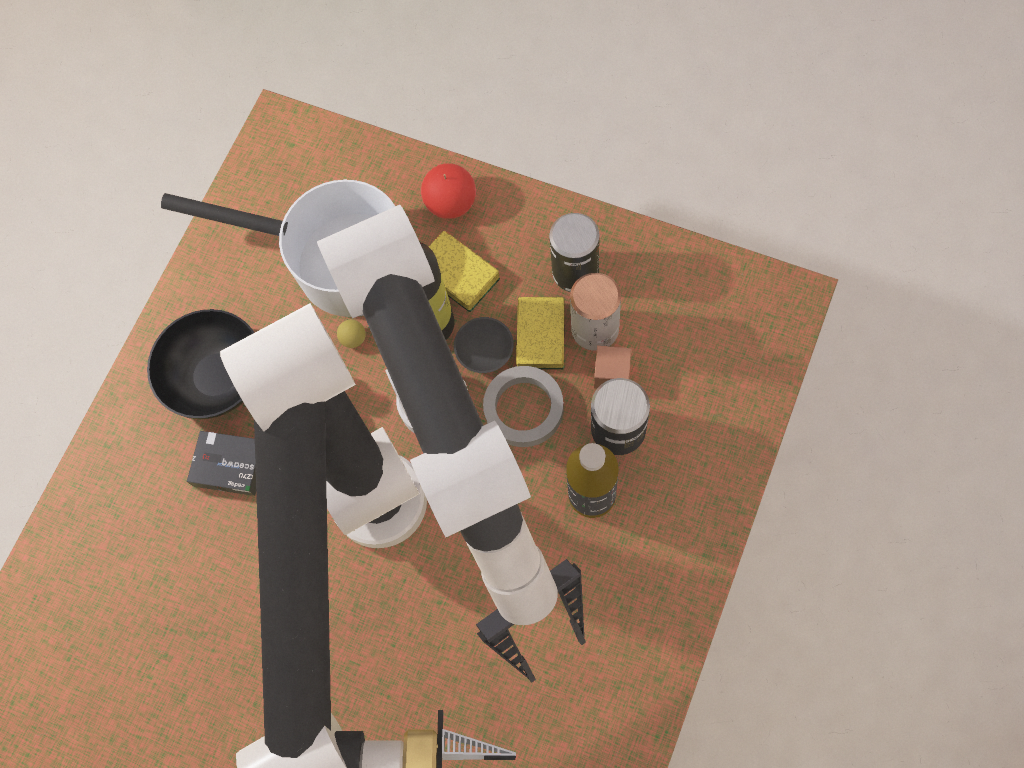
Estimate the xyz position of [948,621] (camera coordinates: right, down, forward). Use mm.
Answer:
(859, 468, 2211)

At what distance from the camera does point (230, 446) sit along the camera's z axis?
1.517 m

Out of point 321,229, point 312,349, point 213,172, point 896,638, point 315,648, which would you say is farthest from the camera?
point 213,172

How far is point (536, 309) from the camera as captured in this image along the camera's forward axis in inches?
61.30

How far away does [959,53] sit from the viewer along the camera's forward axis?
2.625m

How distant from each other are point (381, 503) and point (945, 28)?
200.3cm

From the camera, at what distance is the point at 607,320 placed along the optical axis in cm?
145.8

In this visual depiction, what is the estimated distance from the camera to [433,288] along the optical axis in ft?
4.662

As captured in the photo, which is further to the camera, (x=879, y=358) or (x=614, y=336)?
(x=879, y=358)

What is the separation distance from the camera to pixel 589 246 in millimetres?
1476

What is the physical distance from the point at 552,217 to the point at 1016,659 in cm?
132.4

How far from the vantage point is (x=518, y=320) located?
1.554 m

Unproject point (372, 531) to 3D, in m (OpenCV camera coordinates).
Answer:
(-0.181, 0.192, 1.460)

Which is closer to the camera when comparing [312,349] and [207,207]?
[312,349]

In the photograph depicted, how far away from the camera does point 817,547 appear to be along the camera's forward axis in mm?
2275

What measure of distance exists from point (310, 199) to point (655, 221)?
19.35 inches

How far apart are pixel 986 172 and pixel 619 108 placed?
0.839 m
